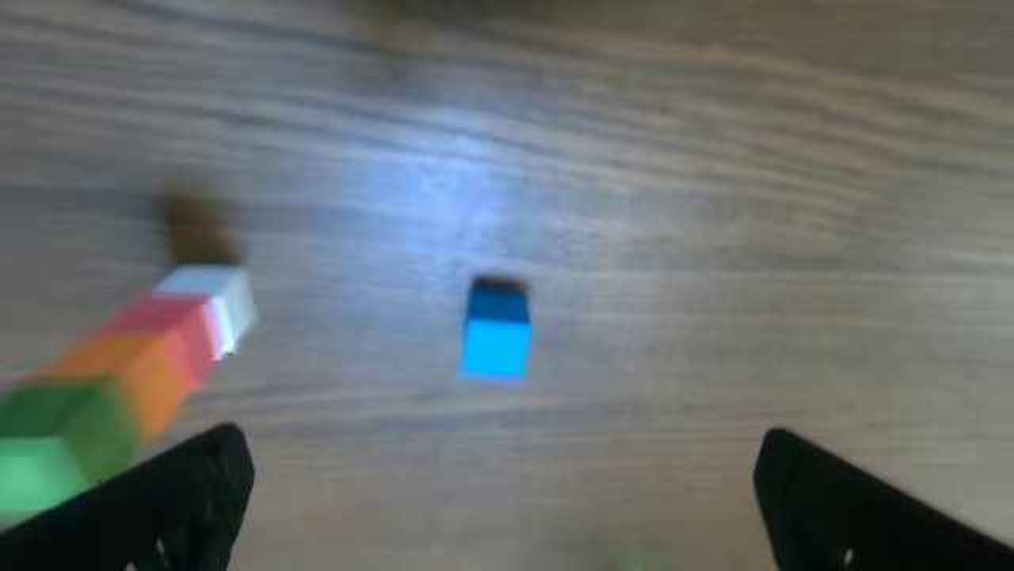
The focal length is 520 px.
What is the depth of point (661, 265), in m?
0.224
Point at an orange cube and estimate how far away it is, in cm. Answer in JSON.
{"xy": [132, 357], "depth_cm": 15.8}
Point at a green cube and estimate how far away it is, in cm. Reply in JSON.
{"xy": [68, 433], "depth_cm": 13.2}
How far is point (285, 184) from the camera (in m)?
0.198
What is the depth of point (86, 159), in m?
0.190
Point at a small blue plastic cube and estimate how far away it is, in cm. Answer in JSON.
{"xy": [498, 324], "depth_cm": 20.5}
